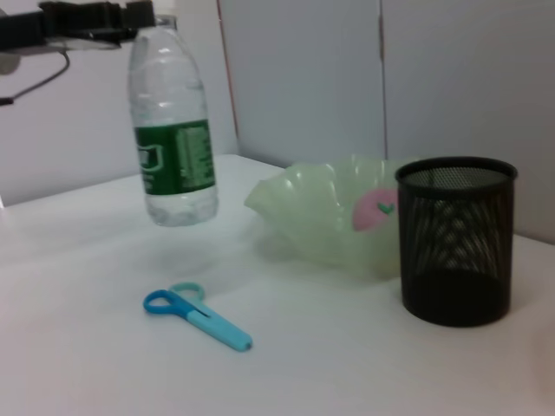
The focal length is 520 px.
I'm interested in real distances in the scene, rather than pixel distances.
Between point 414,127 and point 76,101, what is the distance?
51.7 cm

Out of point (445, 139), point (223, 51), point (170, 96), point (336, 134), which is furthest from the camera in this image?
point (223, 51)

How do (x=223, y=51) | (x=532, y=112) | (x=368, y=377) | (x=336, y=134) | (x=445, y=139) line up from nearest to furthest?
(x=368, y=377)
(x=532, y=112)
(x=445, y=139)
(x=336, y=134)
(x=223, y=51)

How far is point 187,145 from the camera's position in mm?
410

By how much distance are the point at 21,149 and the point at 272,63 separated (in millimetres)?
394

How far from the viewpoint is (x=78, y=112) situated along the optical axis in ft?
2.667

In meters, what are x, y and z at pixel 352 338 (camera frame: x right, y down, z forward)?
(0.050, 0.094, 0.381)

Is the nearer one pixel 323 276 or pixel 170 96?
pixel 170 96

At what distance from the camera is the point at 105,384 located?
0.359 meters

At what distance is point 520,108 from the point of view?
0.474 metres

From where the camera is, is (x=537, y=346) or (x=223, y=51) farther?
(x=223, y=51)

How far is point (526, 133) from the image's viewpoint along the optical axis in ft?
1.563

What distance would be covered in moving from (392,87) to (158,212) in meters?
0.317

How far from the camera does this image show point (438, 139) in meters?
0.562

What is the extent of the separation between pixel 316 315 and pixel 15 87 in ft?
1.947

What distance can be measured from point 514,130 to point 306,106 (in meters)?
0.331

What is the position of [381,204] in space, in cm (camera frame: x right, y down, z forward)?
(9.6, -0.5, 50.8)

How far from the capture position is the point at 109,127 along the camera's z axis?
0.845 metres

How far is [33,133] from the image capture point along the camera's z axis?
0.786 metres

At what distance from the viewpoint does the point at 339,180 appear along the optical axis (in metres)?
0.599

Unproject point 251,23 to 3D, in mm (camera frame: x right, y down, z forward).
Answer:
(-50, -289, 823)

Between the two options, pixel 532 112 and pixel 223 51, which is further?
pixel 223 51

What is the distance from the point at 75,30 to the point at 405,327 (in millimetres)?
329
